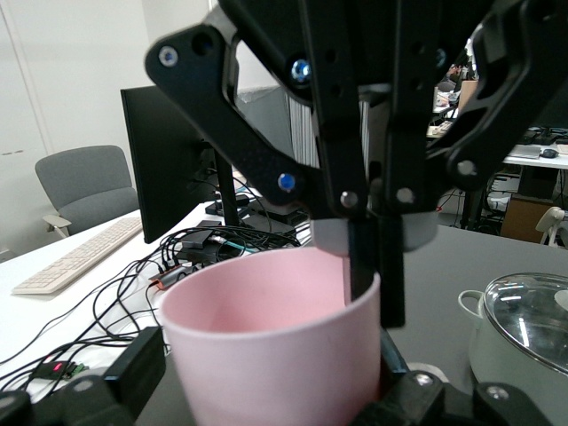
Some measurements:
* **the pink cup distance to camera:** 0.09 metres
